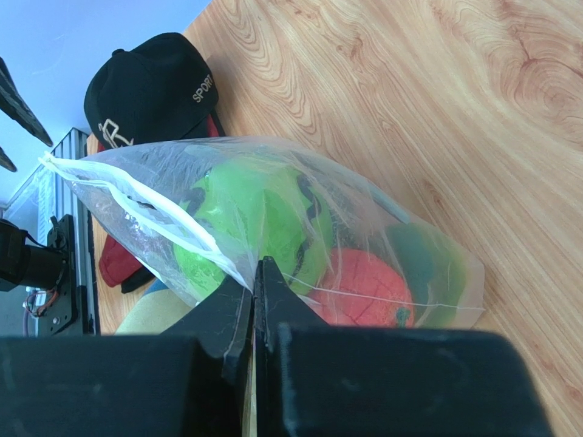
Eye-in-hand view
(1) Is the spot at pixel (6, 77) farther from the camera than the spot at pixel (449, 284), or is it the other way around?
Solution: spot at pixel (449, 284)
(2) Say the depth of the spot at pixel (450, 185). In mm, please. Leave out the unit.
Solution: 313
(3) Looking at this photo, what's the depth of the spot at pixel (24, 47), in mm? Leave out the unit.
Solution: 604
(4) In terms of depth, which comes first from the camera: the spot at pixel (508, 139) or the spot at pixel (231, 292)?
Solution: spot at pixel (231, 292)
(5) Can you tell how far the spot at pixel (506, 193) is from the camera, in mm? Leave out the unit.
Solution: 290
